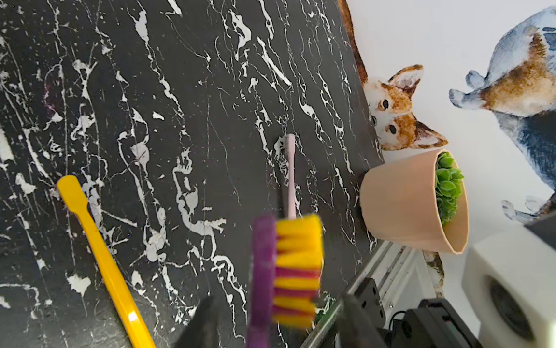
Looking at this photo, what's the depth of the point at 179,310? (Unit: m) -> 0.294 m
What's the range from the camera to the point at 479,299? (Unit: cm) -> 11.5 cm
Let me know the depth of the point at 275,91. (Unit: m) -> 0.405 m
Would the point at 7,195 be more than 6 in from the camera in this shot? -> Yep
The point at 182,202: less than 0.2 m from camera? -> Nope
